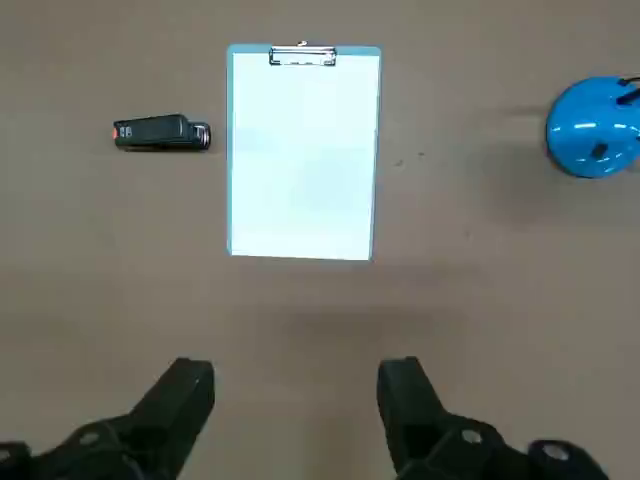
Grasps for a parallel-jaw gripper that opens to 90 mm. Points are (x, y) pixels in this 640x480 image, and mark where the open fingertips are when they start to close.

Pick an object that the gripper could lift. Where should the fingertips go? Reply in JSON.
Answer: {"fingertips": [[155, 112], [158, 152]]}

